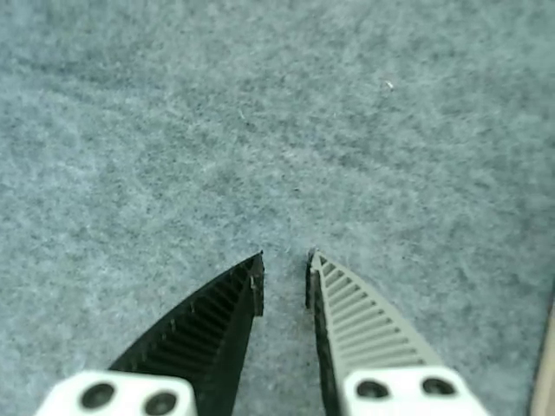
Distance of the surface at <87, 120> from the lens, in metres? Estimated at 0.124m.
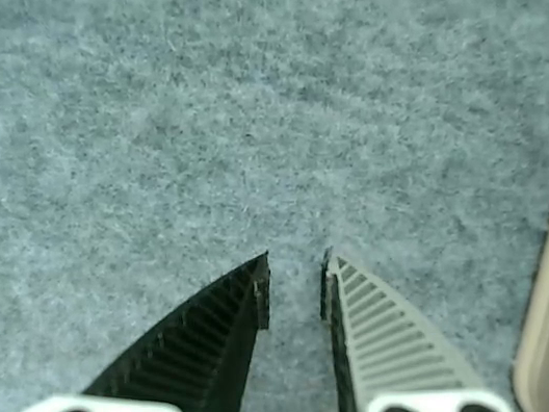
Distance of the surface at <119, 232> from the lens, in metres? Estimated at 0.128m.
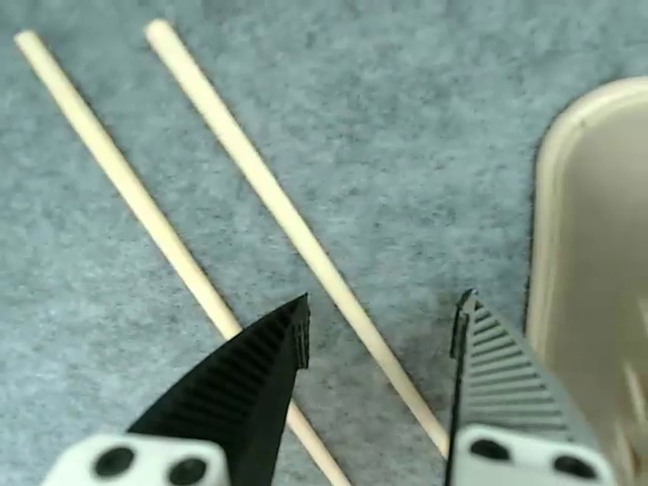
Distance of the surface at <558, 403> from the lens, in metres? Estimated at 0.083m.
